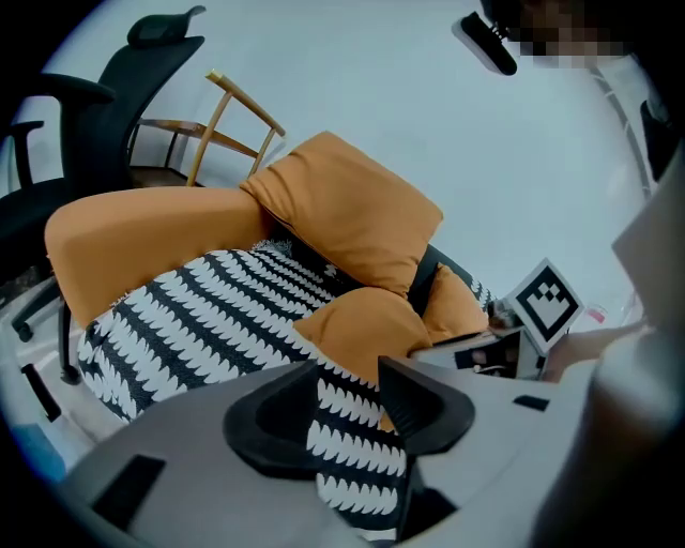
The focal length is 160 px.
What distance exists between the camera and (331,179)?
0.37m

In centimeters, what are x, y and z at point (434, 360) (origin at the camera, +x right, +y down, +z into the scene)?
(9.1, 8.8, 14.4)

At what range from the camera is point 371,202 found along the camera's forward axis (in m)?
0.35

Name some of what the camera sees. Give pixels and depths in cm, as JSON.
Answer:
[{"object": "black-and-white pillow", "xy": [203, 311], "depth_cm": 20.5}]

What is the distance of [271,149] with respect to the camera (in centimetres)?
51.0

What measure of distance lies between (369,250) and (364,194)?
0.446 ft

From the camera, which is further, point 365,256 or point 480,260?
point 480,260

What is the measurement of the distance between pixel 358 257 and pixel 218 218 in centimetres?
34.3

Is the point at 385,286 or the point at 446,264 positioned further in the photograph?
the point at 446,264

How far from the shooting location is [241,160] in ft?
1.83

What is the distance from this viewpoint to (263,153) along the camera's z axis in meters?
0.50

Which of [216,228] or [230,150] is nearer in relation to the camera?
[216,228]

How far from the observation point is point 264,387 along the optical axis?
6.2 centimetres

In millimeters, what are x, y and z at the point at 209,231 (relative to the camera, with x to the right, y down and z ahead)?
(-314, -101, 306)

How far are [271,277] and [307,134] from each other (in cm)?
53.6

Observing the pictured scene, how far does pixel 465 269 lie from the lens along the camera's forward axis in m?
0.53

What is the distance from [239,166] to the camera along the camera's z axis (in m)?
0.57

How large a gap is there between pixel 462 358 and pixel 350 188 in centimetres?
38.3
